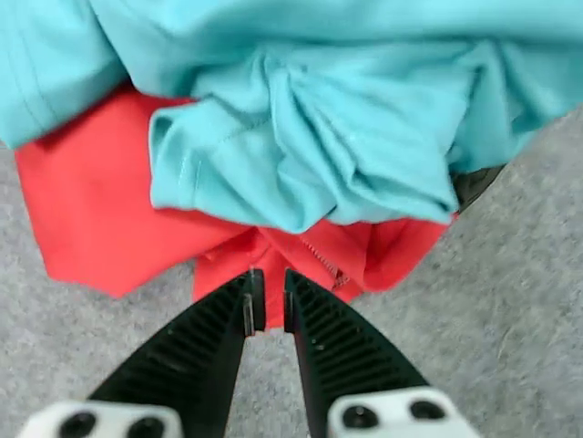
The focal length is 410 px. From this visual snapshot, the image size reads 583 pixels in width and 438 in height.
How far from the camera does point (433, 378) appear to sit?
0.25 meters

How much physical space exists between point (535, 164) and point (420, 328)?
0.11 metres

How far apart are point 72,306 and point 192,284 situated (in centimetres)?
6.9

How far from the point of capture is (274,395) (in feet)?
0.83

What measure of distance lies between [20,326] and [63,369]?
35mm

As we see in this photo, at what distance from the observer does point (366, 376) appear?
0.09m

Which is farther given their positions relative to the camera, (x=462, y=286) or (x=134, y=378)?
(x=462, y=286)

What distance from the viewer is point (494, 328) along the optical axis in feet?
0.81

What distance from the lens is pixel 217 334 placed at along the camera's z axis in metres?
0.10

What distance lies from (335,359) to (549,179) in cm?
20.2

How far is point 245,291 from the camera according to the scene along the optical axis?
0.12 metres

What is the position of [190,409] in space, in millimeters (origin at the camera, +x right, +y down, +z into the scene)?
(-17, 37, 80)

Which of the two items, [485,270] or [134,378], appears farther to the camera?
[485,270]

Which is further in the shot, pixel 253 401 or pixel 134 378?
pixel 253 401

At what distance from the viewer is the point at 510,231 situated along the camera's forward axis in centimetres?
23.6

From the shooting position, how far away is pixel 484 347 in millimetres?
250

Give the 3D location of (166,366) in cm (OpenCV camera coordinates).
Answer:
(-2.5, 3.3, 8.9)

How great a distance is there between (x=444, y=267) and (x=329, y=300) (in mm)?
150

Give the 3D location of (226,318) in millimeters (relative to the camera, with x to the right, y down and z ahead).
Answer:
(-14, 27, 107)

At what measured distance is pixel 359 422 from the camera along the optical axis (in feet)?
0.24

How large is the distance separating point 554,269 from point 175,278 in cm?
21.9
